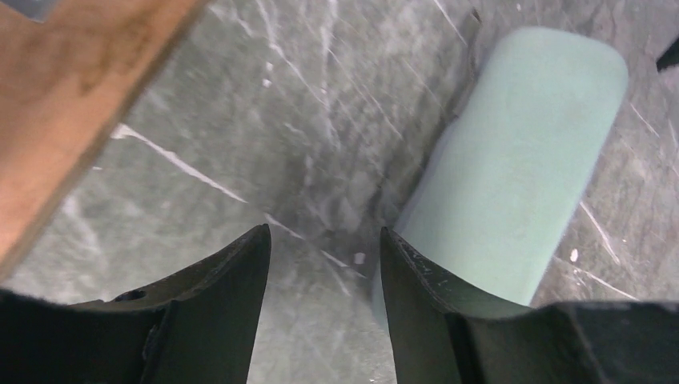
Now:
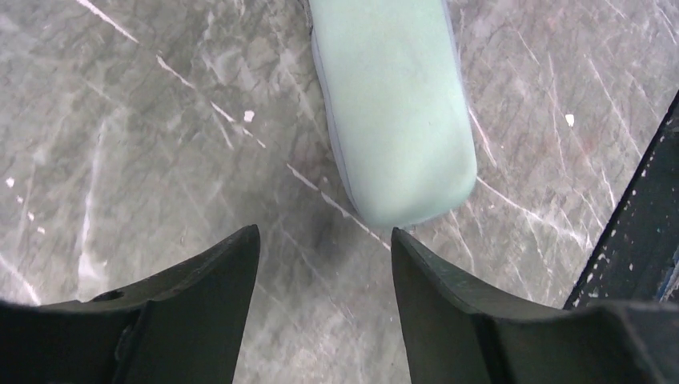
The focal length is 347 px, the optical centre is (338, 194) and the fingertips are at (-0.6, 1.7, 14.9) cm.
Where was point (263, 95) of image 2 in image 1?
[370, 233]
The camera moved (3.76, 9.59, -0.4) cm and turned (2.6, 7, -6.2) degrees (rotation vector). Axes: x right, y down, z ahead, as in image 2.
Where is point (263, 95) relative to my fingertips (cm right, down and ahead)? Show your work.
In image 1: (370, 233)
Lens distortion: small
Without the rotation = (370, 233) rotated by (-2.6, -7, 6.2) degrees = (322, 250)
Parallax in y = 250 - 95 = 155 px
Pixels from centre = 250 - 194 = 56 px
Depth = (focal length · move down - pixels from centre · move ahead) / parallax = (347 · 9.59 - 56 · (-0.4)) / 155 = (3327.73 - (-22.4)) / 155 = 3350.13 / 155 = 21.6 cm
Right of the camera = (x - centre x) · depth / focal length = (263 - 338) · 21.6 / 347 = -4.7 cm
Down from the camera = (y - centre y) · depth / focal length = (95 - 194) · 21.6 / 347 = -6.2 cm
From the fingertips = (right, down, depth) - fingertips = (-4.7, -6.2, 21.6) - (-0.6, 1.7, 14.9) = (-4.1, -7.9, 6.7) cm
If I closed now, would that point be between the fingertips? no
